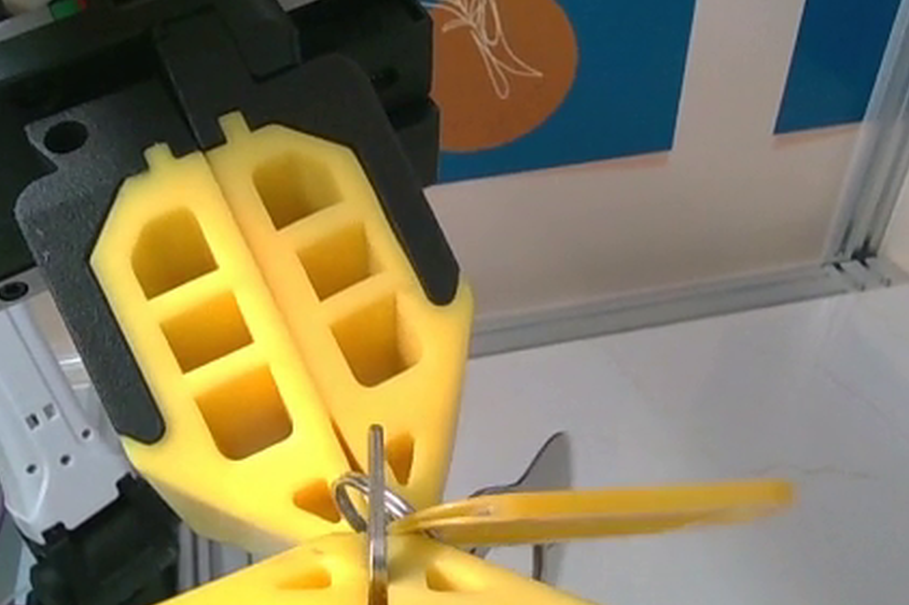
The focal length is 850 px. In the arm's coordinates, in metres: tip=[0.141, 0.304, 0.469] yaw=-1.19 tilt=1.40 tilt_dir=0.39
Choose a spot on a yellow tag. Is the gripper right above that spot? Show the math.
Yellow tag: pixel (449, 524)
Going straight down, the gripper lands: below the picture
Error right in the picture ~ 0.008 m
Error up in the picture ~ 0.009 m
Picture right, in the arm's axes = (cos(yaw), sin(yaw)) = (cos(-1.19), sin(-1.19)) = (0.372, -0.928)
Picture up, in the arm's axes = (-sin(yaw), cos(yaw)) = (0.928, 0.372)
Move = error right * picture right + error up * picture up = 0.008 * (0.372, -0.928) + 0.009 * (0.928, 0.372) = (0.011, -0.004) m
New position = tip + move = (0.141, 0.304) + (0.011, -0.004) = (0.152, 0.300) m
Length of the move = sqrt(0.011**2 + (-0.004)**2) = 0.012 m
Lined up (within 0.02 m)? 0.012 < 0.02, so yes
